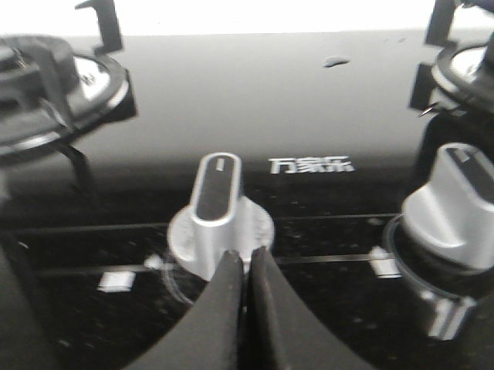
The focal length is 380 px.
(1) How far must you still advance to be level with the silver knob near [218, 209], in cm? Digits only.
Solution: 2.3
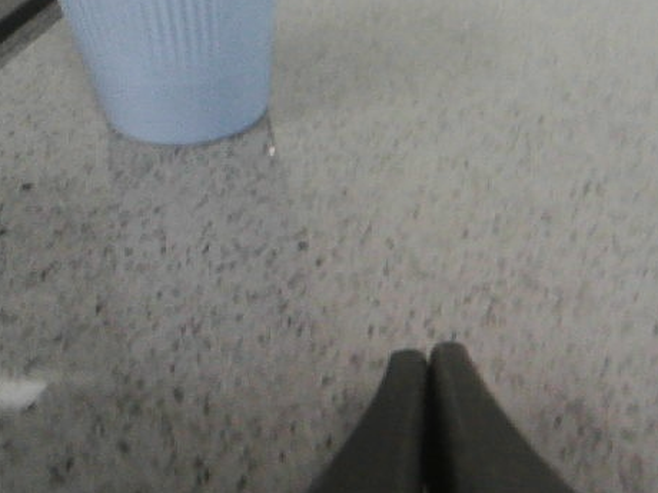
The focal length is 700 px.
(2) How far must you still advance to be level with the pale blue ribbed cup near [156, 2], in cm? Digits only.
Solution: 11.6
